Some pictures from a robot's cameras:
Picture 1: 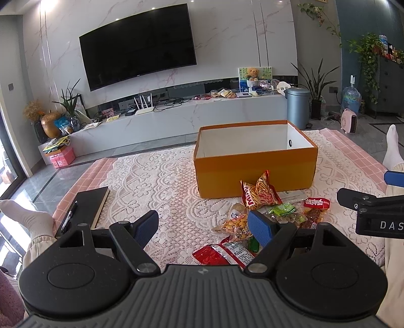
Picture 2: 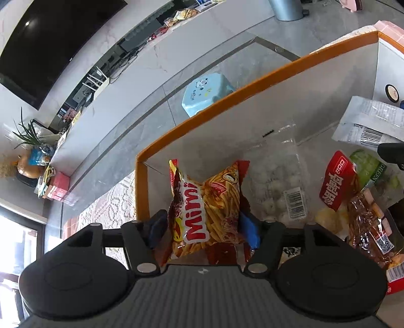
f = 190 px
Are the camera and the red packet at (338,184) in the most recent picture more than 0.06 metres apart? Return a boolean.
true
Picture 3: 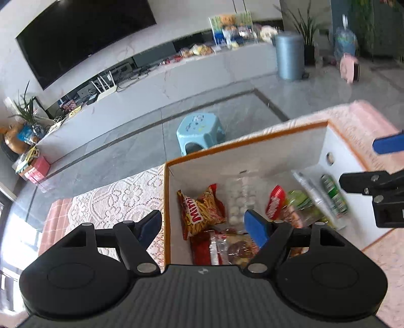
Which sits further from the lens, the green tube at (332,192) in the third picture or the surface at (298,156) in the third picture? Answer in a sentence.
The surface at (298,156) in the third picture is deeper.
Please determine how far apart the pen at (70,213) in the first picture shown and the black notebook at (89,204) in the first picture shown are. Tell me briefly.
Straight line: 0.07 metres.
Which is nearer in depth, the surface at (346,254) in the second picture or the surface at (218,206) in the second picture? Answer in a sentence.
Pretty sure it's the surface at (346,254) in the second picture.
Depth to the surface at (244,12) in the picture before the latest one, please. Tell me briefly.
Roughly 1.00 metres.
